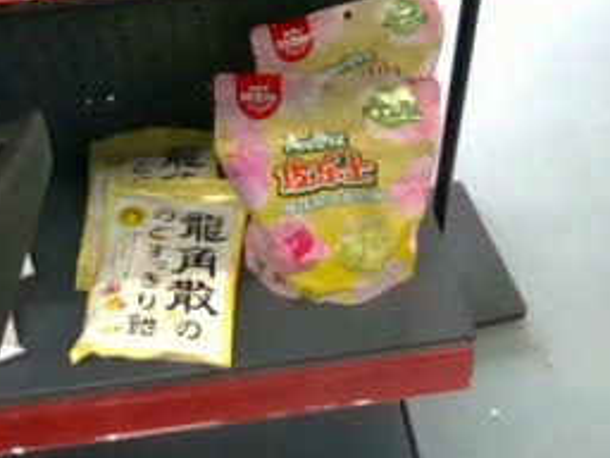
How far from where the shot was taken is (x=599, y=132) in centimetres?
156.1

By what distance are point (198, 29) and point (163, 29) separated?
3.5 cm

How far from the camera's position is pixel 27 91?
30.55 inches

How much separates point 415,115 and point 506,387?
74.4cm

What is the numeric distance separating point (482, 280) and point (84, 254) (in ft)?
2.605

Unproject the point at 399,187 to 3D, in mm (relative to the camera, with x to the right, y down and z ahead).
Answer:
(75, -33, 627)

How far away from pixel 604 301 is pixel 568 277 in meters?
0.067

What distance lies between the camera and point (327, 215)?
2.104 feet

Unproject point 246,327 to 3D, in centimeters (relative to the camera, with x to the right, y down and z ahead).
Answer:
(-4.9, 8.5, 68.4)

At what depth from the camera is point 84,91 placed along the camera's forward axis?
0.788 meters

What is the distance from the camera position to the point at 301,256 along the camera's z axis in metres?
0.664

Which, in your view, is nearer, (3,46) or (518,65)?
(3,46)

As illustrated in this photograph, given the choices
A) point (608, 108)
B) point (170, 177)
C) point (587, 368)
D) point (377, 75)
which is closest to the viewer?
point (377, 75)

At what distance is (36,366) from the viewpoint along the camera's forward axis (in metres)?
0.659

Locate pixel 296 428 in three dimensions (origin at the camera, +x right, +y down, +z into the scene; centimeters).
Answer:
(-1.0, 26.3, 107.0)

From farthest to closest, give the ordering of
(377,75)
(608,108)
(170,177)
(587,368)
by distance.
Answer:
1. (608,108)
2. (587,368)
3. (170,177)
4. (377,75)

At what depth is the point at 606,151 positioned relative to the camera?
5.022ft

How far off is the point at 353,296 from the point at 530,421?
613 millimetres

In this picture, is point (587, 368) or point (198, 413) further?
point (587, 368)

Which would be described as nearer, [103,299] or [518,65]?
[103,299]

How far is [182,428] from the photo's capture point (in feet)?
2.212

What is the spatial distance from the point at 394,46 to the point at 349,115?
9.9 cm

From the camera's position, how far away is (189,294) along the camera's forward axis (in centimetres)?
67.9
